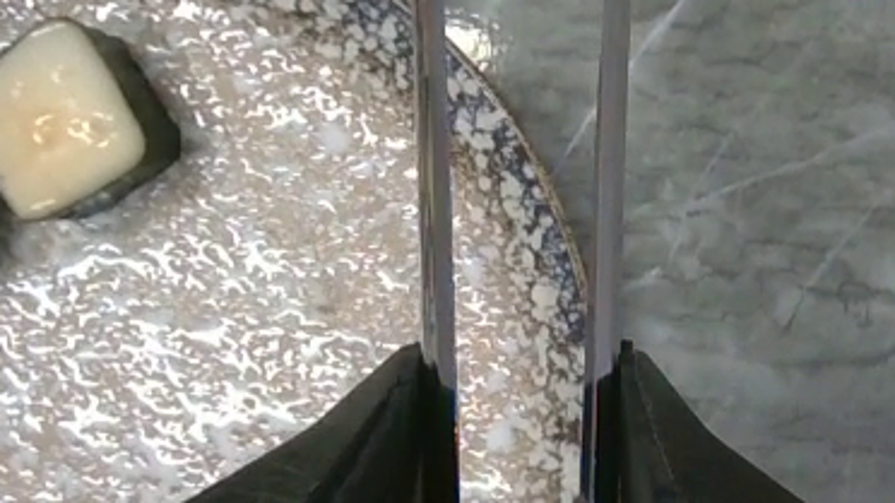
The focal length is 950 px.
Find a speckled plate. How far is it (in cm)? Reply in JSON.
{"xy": [10, 415], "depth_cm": 26.1}
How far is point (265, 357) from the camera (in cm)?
25.7
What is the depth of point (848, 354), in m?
0.257
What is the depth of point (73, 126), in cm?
23.3
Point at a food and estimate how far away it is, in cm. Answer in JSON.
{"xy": [63, 119], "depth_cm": 23.3}
